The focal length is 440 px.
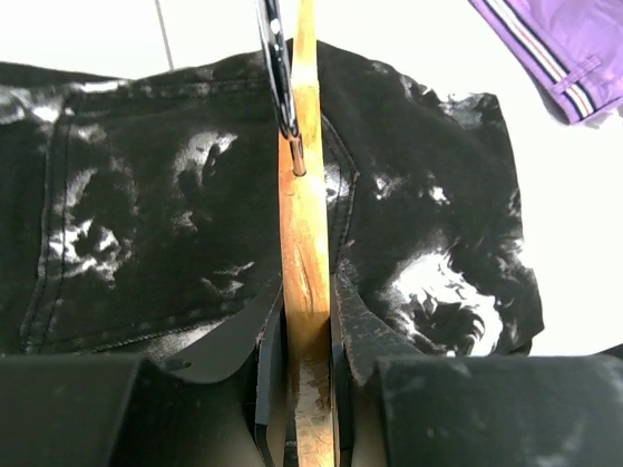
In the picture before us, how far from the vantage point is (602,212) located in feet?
1.606

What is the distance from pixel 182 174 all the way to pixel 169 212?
0.078 ft

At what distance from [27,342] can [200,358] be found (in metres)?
0.180

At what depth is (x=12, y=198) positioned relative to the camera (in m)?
0.229

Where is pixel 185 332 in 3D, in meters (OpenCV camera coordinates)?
(-0.067, 0.052, 0.233)

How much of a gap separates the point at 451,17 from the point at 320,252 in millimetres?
451

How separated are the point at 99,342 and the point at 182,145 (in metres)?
0.116

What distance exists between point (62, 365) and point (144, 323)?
0.209 meters

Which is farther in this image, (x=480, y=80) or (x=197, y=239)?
(x=480, y=80)

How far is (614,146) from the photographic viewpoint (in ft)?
1.775

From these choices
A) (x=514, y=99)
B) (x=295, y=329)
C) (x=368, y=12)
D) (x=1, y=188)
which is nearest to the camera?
(x=295, y=329)

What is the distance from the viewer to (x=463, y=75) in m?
0.440

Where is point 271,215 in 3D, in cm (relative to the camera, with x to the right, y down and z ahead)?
(-2.3, -1.0, 25.7)

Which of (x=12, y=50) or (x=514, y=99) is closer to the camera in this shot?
(x=12, y=50)

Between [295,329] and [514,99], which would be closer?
[295,329]

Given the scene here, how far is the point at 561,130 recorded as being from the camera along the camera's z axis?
494mm

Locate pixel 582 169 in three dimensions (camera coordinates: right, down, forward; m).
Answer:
(0.316, -0.074, 0.494)

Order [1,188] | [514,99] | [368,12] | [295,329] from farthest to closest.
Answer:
1. [514,99]
2. [368,12]
3. [1,188]
4. [295,329]

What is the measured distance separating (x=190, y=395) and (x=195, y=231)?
202 millimetres

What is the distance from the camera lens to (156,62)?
0.293 m

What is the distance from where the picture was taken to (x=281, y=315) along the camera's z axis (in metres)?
0.112

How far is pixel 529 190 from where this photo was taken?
43.9cm

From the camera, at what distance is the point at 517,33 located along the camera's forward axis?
18.92 inches
